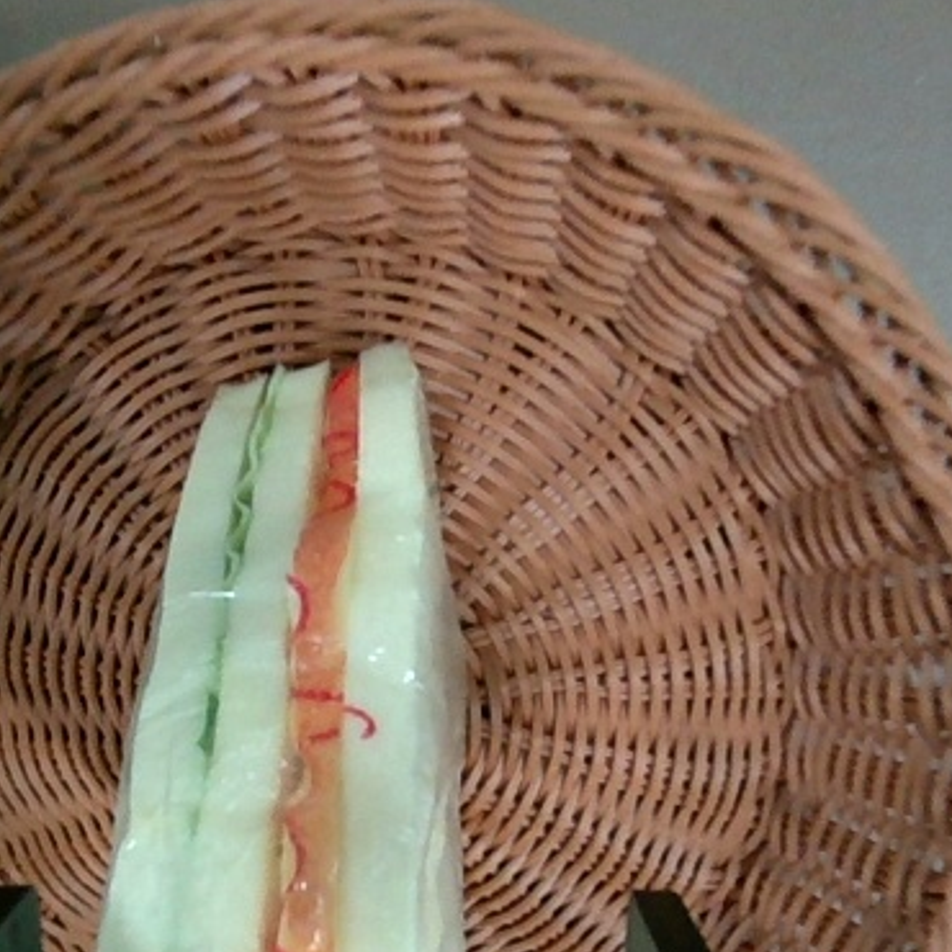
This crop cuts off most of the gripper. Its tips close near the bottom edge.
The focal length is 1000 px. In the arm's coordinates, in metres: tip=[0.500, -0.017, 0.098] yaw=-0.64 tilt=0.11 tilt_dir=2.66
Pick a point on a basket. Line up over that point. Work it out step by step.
Basket: pixel (744, 549)
Spot straight below the gripper: (342, 906)
Gap right in the image ≈ 0.080 m
Gap up in the image ≈ 0.046 m
Image right, in the arm's axes = (cos(yaw), sin(yaw)) = (cos(-0.64), sin(-0.64)) = (0.802, -0.597)
Image up, in the arm's axes = (-sin(yaw), cos(yaw)) = (0.597, 0.802)
Move = gap right · image right + gap up · image up = 0.080 · (0.802, -0.597) + 0.046 · (0.597, 0.802) = (0.092, -0.011) m
New position = tip + move = (0.500, -0.017) + (0.092, -0.011) = (0.592, -0.028) m
Length of the move = √(0.092² + (-0.011)²) = 0.093 m
Already lined up (within 0.02 m)? 0.093 ≥ 0.02, so no
